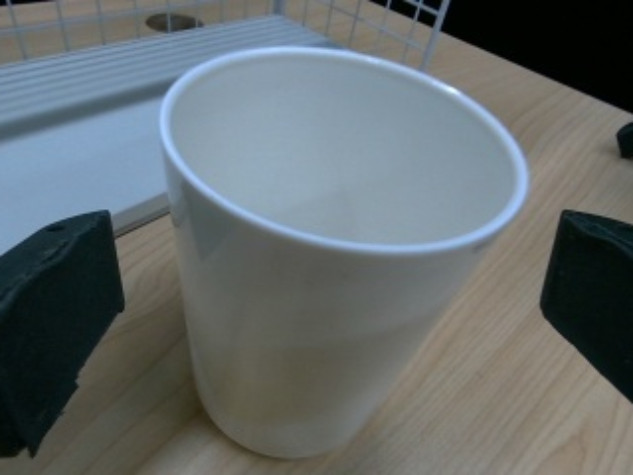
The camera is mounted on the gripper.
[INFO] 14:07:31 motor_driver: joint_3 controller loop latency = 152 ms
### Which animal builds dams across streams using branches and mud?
The beaver

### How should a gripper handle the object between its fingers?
Close gently on both sides and keep it upright while lifting.

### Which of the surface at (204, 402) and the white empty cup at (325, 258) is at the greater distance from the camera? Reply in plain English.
Probably the surface at (204, 402).

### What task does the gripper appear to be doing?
It seems to be lining up to grasp a white cup, or just letting go of it.

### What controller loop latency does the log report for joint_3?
152 ms

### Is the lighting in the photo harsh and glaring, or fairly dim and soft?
Fairly dim and soft

